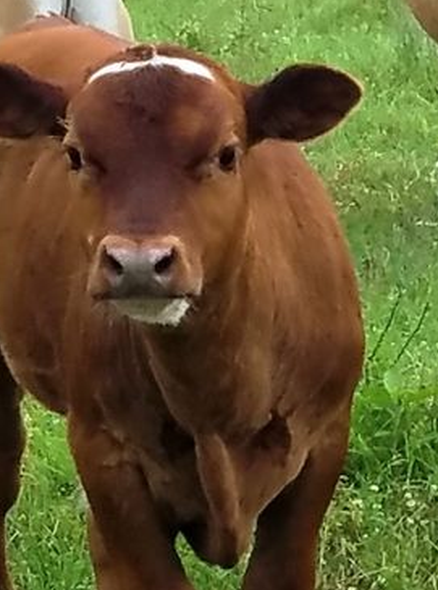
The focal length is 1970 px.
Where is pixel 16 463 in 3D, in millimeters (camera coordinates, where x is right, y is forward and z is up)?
(-468, 4564, -390)

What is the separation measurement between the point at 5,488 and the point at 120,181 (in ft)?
5.15

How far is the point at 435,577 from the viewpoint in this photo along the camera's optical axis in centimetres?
451

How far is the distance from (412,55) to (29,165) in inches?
297

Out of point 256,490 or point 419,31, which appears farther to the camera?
point 419,31

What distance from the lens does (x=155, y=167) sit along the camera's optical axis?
3.12 m

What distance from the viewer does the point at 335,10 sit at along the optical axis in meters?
13.0

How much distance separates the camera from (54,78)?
4.01 metres

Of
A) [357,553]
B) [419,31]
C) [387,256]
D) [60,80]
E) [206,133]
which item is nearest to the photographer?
[206,133]

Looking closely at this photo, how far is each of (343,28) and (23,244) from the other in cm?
870

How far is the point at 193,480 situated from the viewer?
3.58 m

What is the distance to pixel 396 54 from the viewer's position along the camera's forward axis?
37.6 feet

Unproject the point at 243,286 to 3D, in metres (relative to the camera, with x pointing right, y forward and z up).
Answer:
(0.04, 3.47, 0.01)

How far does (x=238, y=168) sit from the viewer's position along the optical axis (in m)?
3.30

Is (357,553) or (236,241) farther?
(357,553)

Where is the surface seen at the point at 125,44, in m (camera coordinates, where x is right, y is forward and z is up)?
(-0.20, 4.32, 0.55)

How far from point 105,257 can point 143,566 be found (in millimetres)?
837

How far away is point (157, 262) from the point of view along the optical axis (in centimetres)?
295

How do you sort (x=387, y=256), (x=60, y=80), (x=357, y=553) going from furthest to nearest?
(x=387, y=256), (x=357, y=553), (x=60, y=80)

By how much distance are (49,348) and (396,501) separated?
1.29 m

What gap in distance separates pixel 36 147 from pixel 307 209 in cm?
63

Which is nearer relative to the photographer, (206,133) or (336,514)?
(206,133)

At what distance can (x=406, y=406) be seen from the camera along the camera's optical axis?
5.22 m
